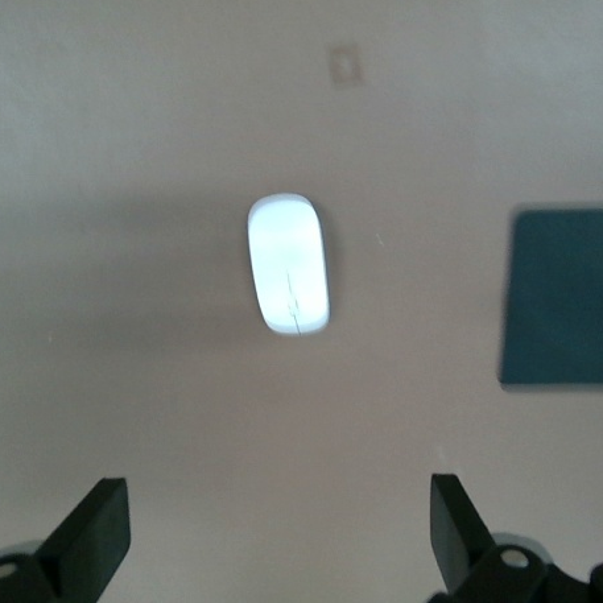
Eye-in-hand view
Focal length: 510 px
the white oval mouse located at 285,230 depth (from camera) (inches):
16.0
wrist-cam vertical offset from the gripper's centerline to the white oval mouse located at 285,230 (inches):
3.5 up
